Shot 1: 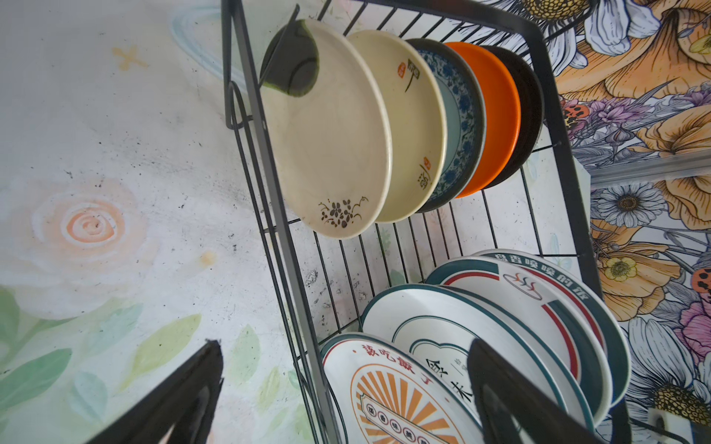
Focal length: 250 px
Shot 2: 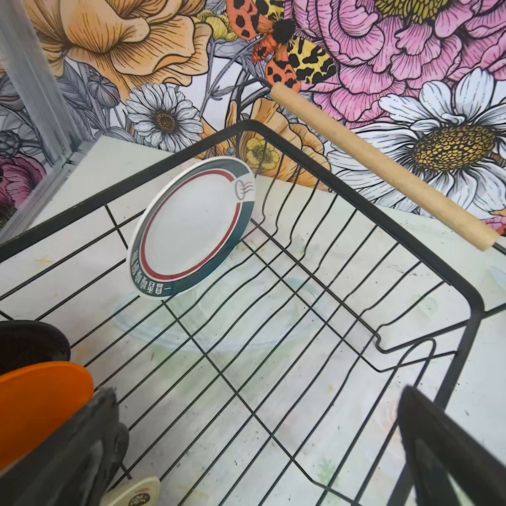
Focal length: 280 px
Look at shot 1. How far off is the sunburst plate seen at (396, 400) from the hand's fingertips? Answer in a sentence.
The sunburst plate seen at (396, 400) sits 13.4 centimeters from the gripper's fingertips.
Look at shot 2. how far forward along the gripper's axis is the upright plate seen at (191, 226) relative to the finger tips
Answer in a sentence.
The approach-axis offset between the TCP and the upright plate seen at (191, 226) is 23.9 centimeters.
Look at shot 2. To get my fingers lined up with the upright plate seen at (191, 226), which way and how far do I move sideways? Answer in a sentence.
The left/right displacement of the upright plate seen at (191, 226) relative to the tool tip is 7.4 centimeters left.
